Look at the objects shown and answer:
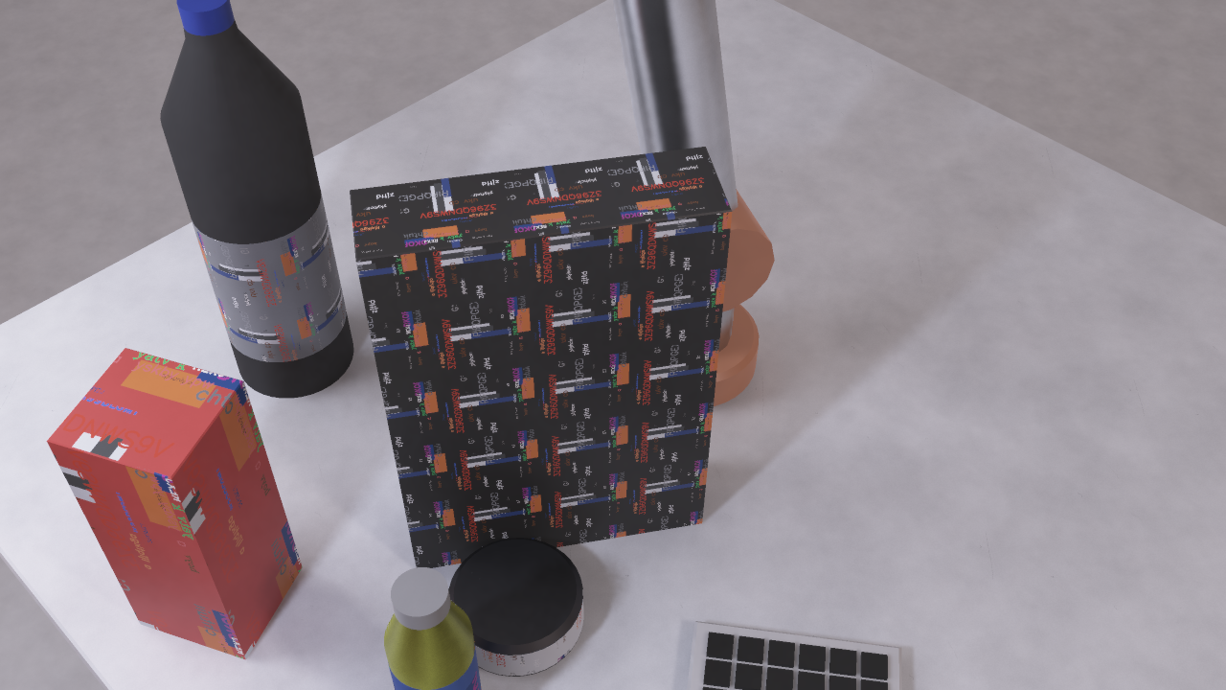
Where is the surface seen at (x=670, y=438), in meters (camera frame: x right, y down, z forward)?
(0.036, 0.059, 0.790)

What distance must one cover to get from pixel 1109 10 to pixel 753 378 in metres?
2.205

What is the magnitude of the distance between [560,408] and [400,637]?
164mm

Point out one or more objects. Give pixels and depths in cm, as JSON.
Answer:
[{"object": "box", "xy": [181, 499], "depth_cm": 67.1}]

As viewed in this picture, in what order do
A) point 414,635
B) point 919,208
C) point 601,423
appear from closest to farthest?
point 414,635 → point 601,423 → point 919,208

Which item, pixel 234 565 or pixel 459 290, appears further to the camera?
pixel 234 565

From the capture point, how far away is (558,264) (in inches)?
26.12

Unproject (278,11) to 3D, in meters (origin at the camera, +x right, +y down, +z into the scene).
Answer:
(-0.733, -0.729, 2.756)

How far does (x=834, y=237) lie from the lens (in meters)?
1.069

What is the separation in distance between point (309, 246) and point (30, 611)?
1.136 metres

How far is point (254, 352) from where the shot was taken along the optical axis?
0.909m

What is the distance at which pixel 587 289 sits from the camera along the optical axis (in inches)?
26.81

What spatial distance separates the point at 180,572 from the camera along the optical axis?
734mm

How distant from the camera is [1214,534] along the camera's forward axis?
862mm

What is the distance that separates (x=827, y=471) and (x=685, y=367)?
204mm

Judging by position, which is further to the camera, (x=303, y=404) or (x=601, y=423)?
(x=303, y=404)

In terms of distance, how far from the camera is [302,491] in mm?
884

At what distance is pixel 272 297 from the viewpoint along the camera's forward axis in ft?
2.844
